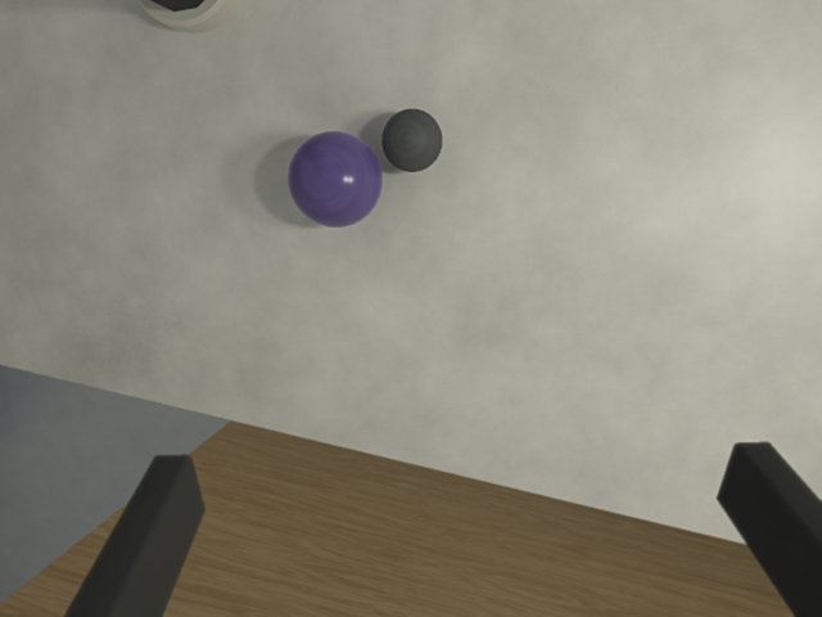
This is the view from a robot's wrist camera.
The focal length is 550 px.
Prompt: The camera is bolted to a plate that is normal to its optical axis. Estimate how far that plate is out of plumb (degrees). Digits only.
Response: 75

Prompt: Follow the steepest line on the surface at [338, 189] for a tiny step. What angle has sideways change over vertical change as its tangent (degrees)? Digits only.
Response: 66

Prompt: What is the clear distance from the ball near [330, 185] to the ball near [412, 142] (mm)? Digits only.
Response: 6

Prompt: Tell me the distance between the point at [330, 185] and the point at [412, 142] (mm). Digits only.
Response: 62

